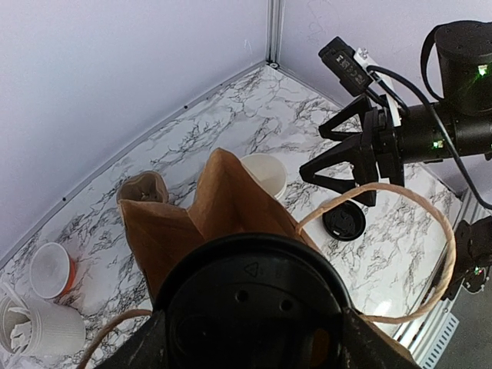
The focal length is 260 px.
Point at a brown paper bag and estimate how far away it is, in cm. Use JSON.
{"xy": [231, 205], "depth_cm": 21.9}
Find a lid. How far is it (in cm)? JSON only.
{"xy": [344, 222], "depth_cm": 48.8}
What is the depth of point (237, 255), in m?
0.096
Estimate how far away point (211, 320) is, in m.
0.088
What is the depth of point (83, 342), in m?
0.374
